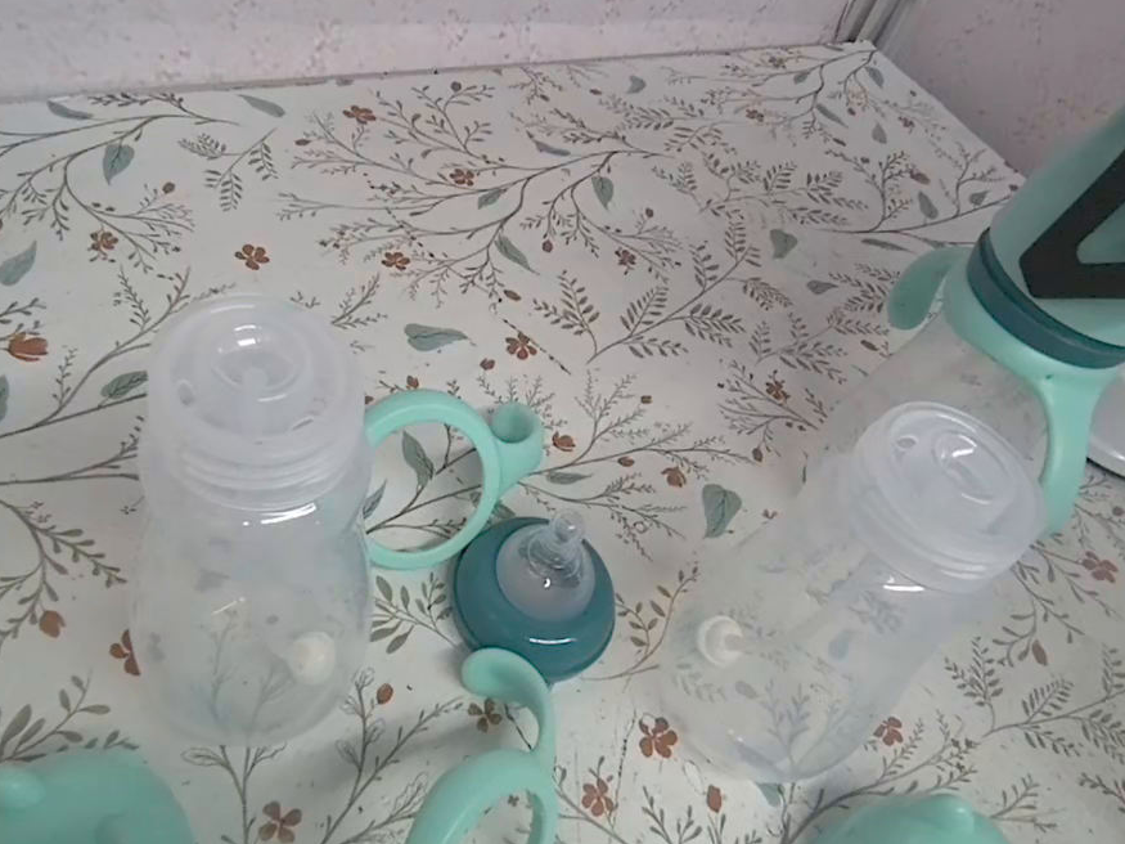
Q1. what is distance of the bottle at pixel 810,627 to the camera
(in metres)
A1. 0.270 m

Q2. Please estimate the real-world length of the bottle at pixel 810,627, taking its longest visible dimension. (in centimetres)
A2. 13.9 cm

